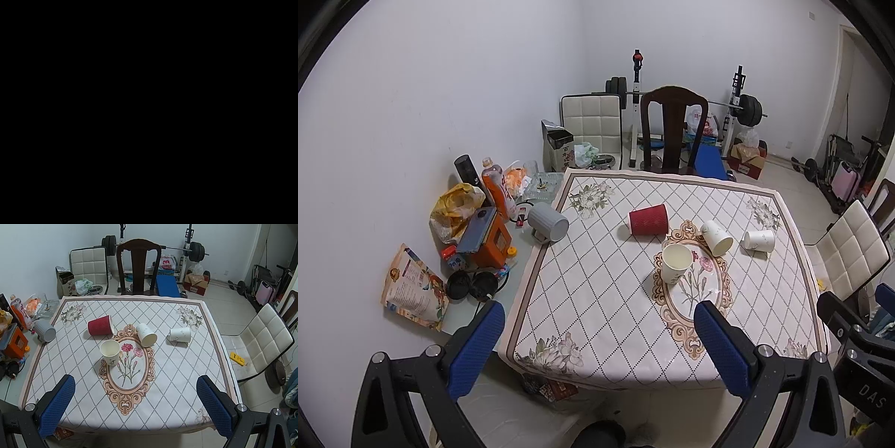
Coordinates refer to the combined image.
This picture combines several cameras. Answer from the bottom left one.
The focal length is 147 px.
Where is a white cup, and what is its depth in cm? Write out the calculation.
Position in the image: (110, 351)
Endpoints: (107, 365), (110, 339)
Span in pixels = √((110 - 107)² + (365 - 339)²) = 26 px
Physical span ≈ 9.7 cm
Distance from the camera = focal length · physical span / span in pixels = 147 · 9.7 / 26 = 54.8 cm
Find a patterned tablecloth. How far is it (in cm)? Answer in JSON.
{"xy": [80, 362], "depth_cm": 55.5}
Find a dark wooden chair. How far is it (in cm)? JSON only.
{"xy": [139, 267], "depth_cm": 128.7}
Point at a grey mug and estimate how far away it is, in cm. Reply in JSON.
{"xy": [46, 332], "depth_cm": 56.8}
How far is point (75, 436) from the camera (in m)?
0.600
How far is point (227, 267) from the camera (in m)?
2.221
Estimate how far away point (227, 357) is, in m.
0.577
